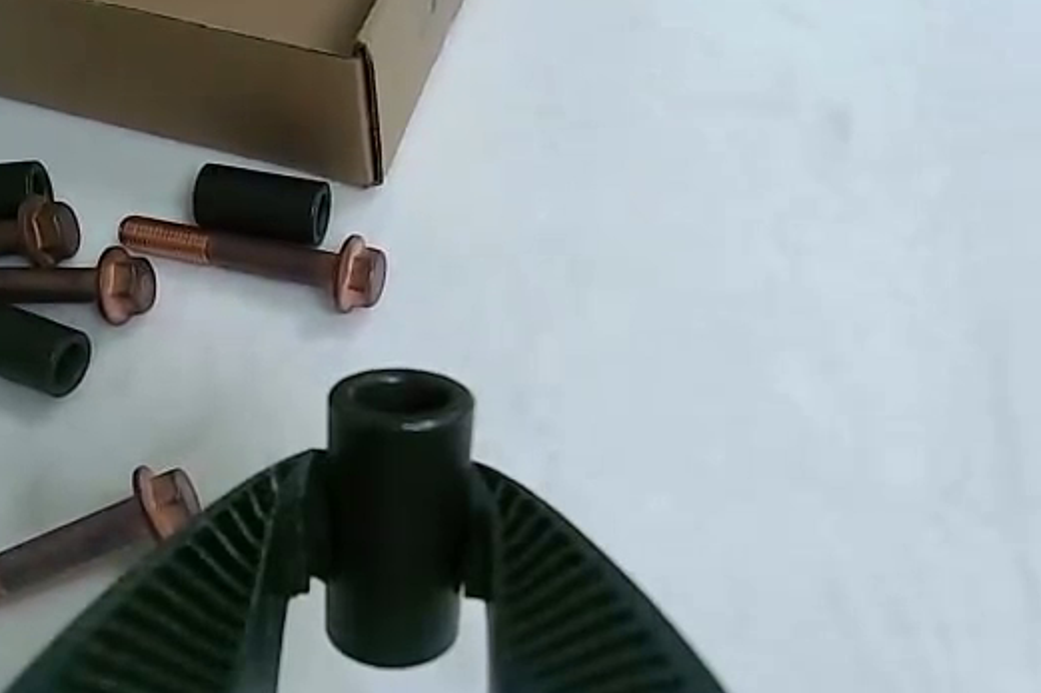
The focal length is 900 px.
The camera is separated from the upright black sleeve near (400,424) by 12.8 cm.
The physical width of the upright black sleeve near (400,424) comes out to 2.0 cm.
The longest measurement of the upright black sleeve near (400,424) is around 4.6 cm.
